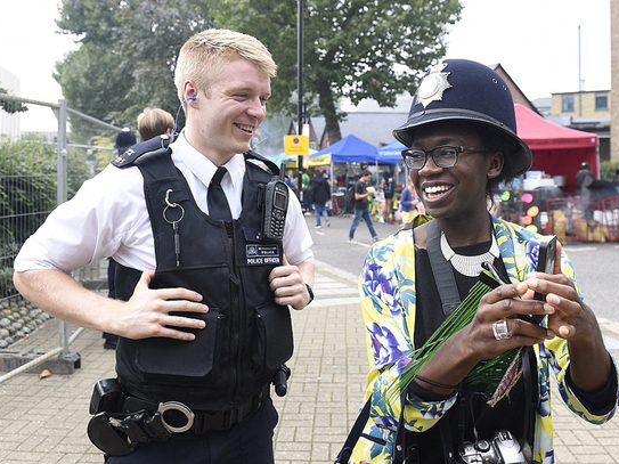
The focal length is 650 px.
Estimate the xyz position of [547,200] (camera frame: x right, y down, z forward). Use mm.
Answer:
(5823, -780, 15864)

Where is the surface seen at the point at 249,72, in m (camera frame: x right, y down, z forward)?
(-0.19, -0.51, 2.10)

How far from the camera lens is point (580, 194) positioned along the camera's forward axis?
54.1 ft

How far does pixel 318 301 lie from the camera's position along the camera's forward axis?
8.94 metres

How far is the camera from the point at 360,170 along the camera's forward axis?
34.1 m

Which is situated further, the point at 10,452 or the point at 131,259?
the point at 10,452

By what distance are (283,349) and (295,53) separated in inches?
1140

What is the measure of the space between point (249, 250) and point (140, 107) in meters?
39.0

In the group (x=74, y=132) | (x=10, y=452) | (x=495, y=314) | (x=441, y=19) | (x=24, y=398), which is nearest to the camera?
(x=495, y=314)

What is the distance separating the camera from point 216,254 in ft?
6.52

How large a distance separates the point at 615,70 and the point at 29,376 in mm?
24161

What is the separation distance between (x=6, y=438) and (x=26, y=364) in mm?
1142

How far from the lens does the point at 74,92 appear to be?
5037cm

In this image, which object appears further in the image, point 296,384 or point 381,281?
point 296,384

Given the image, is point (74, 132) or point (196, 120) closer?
point (196, 120)

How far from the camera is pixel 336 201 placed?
29.0 m

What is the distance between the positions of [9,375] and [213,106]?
3764mm

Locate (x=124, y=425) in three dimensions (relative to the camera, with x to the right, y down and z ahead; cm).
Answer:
(-56, 59, 198)

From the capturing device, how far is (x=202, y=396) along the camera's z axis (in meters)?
1.99

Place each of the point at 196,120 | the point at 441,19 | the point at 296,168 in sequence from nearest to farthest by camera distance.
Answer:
1. the point at 196,120
2. the point at 296,168
3. the point at 441,19

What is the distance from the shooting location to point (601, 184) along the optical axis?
53.4ft

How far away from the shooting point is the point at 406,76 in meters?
31.5

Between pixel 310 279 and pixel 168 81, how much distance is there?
3741 centimetres
